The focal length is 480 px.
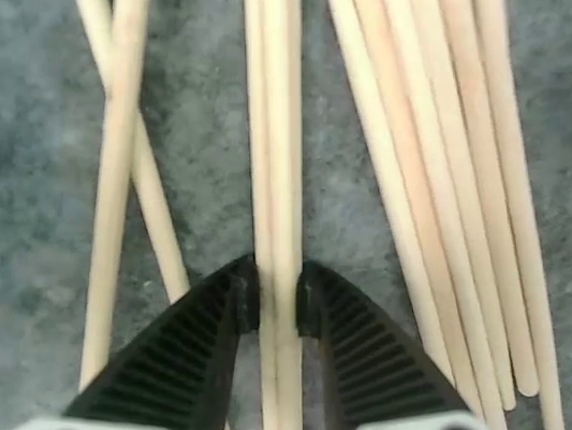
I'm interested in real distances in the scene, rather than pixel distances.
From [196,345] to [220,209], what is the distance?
0.031 m

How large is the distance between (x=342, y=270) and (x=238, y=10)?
0.063 metres

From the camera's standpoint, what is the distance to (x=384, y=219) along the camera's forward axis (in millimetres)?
113

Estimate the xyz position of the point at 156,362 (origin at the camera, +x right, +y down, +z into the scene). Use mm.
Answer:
(-23, 26, 89)

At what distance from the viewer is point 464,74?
9.6 cm

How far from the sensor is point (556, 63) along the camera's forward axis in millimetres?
100

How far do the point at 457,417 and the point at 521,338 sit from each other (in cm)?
5.6

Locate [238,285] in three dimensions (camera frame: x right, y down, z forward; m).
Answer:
(-0.010, 0.015, 0.107)

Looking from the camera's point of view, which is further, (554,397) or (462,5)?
(554,397)

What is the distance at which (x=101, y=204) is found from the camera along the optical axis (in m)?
0.102

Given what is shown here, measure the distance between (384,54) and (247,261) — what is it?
54 millimetres

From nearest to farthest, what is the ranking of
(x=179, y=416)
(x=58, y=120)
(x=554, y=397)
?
(x=179, y=416) < (x=58, y=120) < (x=554, y=397)

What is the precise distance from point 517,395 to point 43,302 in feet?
0.415

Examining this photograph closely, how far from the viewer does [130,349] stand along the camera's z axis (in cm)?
9.1

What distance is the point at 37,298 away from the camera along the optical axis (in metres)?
0.118

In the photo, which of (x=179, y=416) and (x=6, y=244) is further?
(x=6, y=244)

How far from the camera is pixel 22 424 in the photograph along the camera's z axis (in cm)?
13.4

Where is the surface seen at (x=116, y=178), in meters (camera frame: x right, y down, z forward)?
(-0.034, -0.007, 0.099)

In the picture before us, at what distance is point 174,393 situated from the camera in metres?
0.084

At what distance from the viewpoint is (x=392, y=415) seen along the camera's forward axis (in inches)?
3.16

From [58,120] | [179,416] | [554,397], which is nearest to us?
[179,416]
